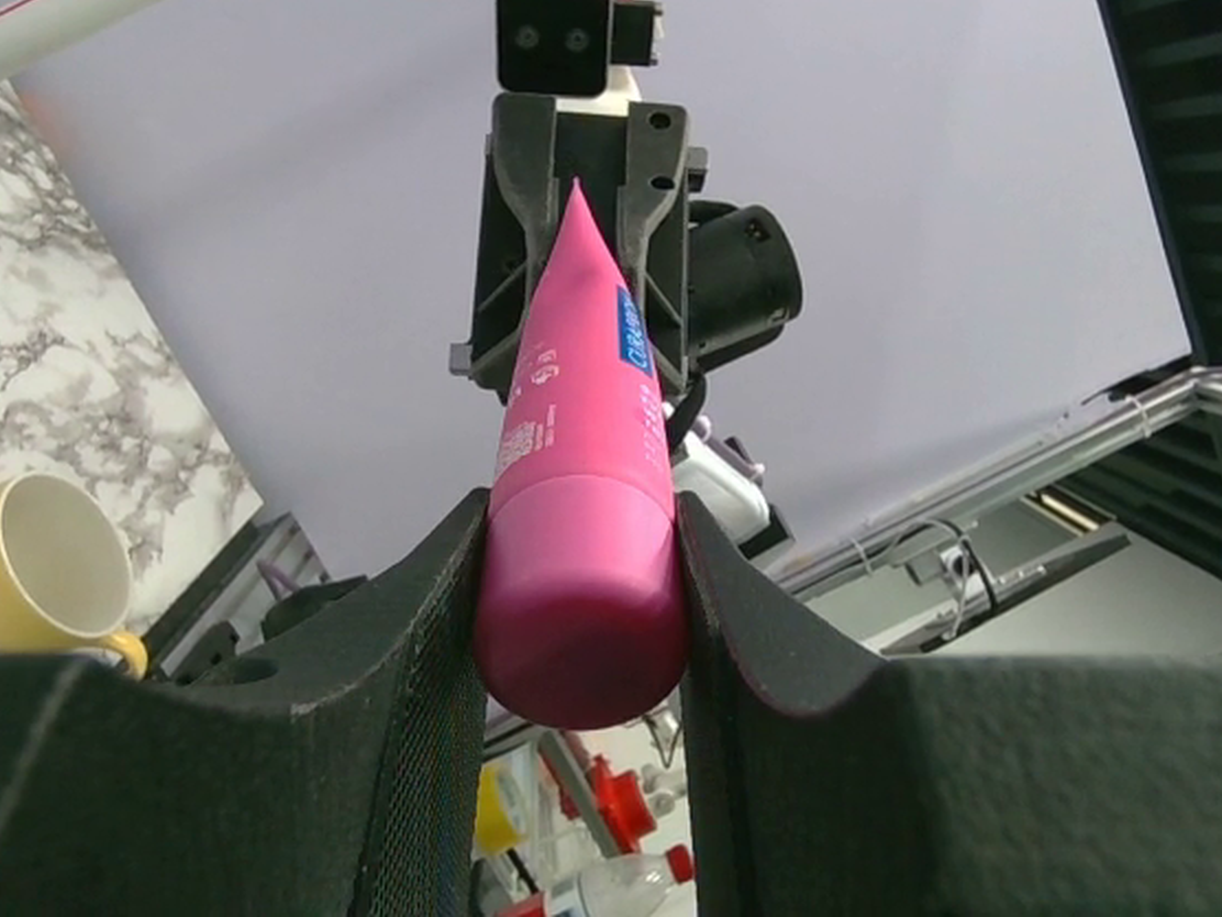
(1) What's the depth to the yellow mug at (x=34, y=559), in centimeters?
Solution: Somewhere near 39.9 centimetres.
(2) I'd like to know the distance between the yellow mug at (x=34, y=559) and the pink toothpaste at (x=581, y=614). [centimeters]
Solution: That's roughly 40.4 centimetres.
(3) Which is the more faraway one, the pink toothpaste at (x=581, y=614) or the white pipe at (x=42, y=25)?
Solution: Farther: the white pipe
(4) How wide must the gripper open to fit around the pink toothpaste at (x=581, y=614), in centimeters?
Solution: Looks like 2.7 centimetres.
